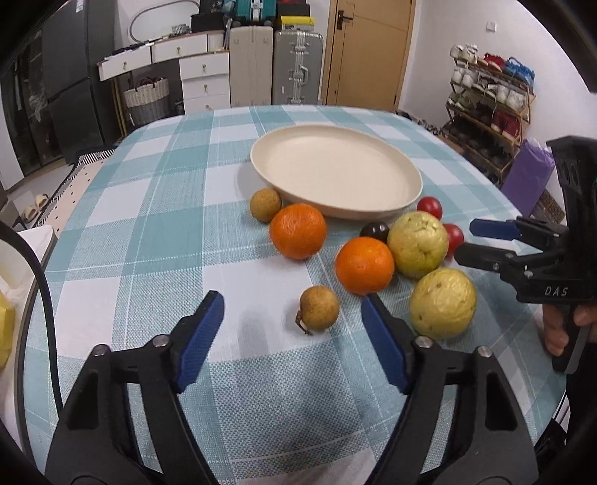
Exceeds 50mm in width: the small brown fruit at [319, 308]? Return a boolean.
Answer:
false
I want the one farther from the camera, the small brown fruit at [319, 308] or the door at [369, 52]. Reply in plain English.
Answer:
In this photo, of the small brown fruit at [319, 308] and the door at [369, 52], the more distant one is the door.
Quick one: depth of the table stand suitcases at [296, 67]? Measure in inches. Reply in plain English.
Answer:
The distance from the camera to the table stand suitcases at [296, 67] is 54.6in.
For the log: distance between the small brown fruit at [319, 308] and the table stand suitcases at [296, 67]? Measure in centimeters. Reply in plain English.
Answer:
Measured in 3D, the distance from the small brown fruit at [319, 308] to the table stand suitcases at [296, 67] is 179.7cm.
